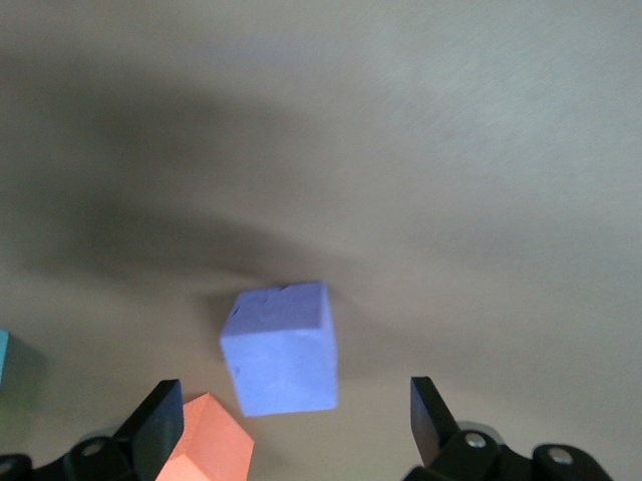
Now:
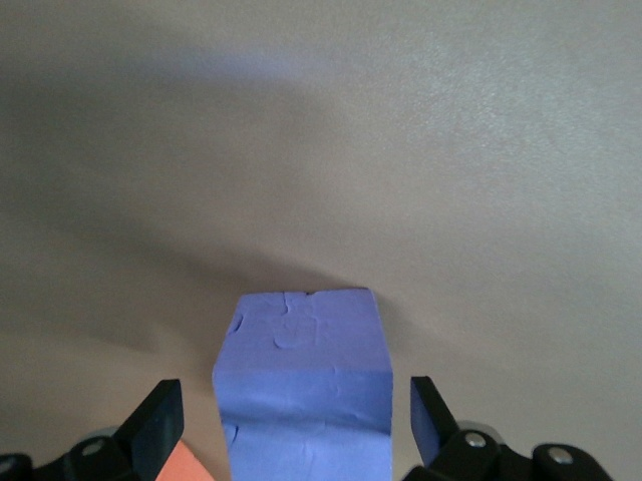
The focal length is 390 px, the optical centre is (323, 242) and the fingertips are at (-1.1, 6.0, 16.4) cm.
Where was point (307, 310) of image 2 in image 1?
[280, 298]
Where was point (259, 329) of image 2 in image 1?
[249, 312]
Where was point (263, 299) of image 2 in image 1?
[253, 293]
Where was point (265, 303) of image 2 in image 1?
[254, 296]
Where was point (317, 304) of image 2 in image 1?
[287, 294]
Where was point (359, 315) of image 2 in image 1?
[312, 299]
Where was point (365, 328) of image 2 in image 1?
[314, 306]
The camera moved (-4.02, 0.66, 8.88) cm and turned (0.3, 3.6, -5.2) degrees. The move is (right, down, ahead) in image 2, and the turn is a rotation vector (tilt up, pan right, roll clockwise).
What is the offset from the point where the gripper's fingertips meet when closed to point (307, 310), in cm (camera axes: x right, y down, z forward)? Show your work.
Match in image 1: (280, 298)
Lens distortion: small
With the camera's turn undone = (280, 298) rotated by (-0.3, -3.6, 5.2) degrees = (250, 295)
Shift in x = 250 − 307 = -57 px
Pixels from centre = 250 − 323 = -73 px
Depth = (focal length × move right − pixels from centre × move ahead) ÷ shift = (390 × (-4.02) − (-73) × 8.88) ÷ (-57) = (-1567.8 − (-648.24)) ÷ (-57) = -919.56 ÷ (-57) = 16.1 cm
Right of the camera = (x − centre x) × depth ÷ focal length = (307 − 323) × 16.1 ÷ 390 = -0.7 cm
Down from the camera = (y − centre y) × depth ÷ focal length = (310 − 242) × 16.1 ÷ 390 = 2.8 cm
Offset = (right, down, depth) − fingertips = (-0.7, 2.8, 16.1) − (-1.1, 6.0, 16.4) = (0.4, -3.2, -0.3) cm
If I closed now, would that point be between the fingertips? no
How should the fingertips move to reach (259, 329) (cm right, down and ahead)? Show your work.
Match in image 1: (249, 312)
Lens distortion: small
With the camera's turn undone = (249, 312) rotated by (-0.3, -3.6, 5.2) degrees = (217, 307)
Shift in x = 217 − 259 = -42 px
Pixels from centre = 217 − 323 = -106 px
Depth = (focal length × move right − pixels from centre × move ahead) ÷ shift = (390 × (-4.02) − (-106) × 8.88) ÷ (-42) = (-1567.8 − (-941.28)) ÷ (-42) = -626.52 ÷ (-42) = 14.9 cm
Right of the camera = (x − centre x) × depth ÷ focal length = (259 − 323) × 14.9 ÷ 390 = -2.4 cm
Down from the camera = (y − centre y) × depth ÷ focal length = (329 − 242) × 14.9 ÷ 390 = 3.3 cm
Offset = (right, down, depth) − fingertips = (-2.4, 3.3, 14.9) − (-1.1, 6.0, 16.4) = (-1.3, -2.7, -1.5) cm
If I closed now, would that point be between the fingertips? no
